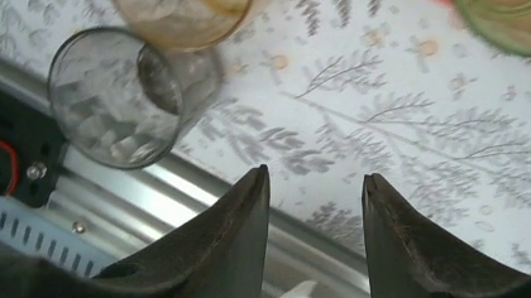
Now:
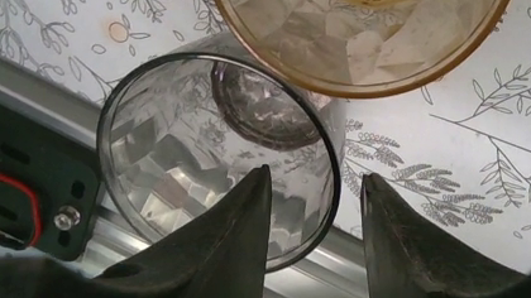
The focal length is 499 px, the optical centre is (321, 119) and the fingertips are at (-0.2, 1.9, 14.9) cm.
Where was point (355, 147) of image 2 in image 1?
[233, 115]
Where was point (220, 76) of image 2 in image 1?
[143, 63]
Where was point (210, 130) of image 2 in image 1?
[133, 99]
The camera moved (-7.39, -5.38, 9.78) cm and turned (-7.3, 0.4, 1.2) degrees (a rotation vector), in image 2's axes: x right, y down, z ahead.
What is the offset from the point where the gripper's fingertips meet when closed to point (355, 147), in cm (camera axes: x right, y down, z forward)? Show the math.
Same point in image 1: (233, 115)
Lens distortion: small
Corrected for the turn = (233, 115) rotated by (7.3, -0.4, -1.2) degrees = (228, 53)
Shift in x = 228 − 355 = -127 px
Pixels from centre = 228 − 321 = -93 px
Depth = (focal length × move right − pixels from centre × move ahead) ÷ shift = (499 × (-7.39) − (-93) × 9.78) ÷ (-127) = (-3687.61 − (-909.54)) ÷ (-127) = -2778.07 ÷ (-127) = 21.9 cm
Right of the camera = (x − centre x) × depth ÷ focal length = (355 − 321) × 21.9 ÷ 499 = 1.5 cm
Down from the camera = (y − centre y) × depth ÷ focal length = (147 − 119) × 21.9 ÷ 499 = 1.2 cm
From the fingertips = (right, down, depth) − fingertips = (1.5, 1.2, 21.9) − (-0.2, 1.9, 14.9) = (1.7, -0.7, 7.0) cm
If I closed now, would that point be between the fingertips? no
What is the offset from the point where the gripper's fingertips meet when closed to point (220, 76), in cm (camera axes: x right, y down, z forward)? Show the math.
Same point in image 1: (143, 63)
Lens distortion: small
Corrected for the turn = (143, 63) rotated by (7.3, -0.4, -1.2) degrees = (133, 1)
Shift in x = 133 − 220 = -87 px
Pixels from centre = 133 − 321 = -188 px
Depth = (focal length × move right − pixels from centre × move ahead) ÷ shift = (499 × (-7.39) − (-188) × 9.78) ÷ (-87) = (-3687.61 − (-1838.64)) ÷ (-87) = -1848.97 ÷ (-87) = 21.3 cm
Right of the camera = (x − centre x) × depth ÷ focal length = (220 − 321) × 21.3 ÷ 499 = -4.3 cm
Down from the camera = (y − centre y) × depth ÷ focal length = (76 − 119) × 21.3 ÷ 499 = -1.8 cm
From the fingertips = (right, down, depth) − fingertips = (-4.3, -1.8, 21.3) − (-0.2, 1.9, 14.9) = (-4.1, -3.7, 6.4) cm
If I closed now, would that point be between the fingertips? no
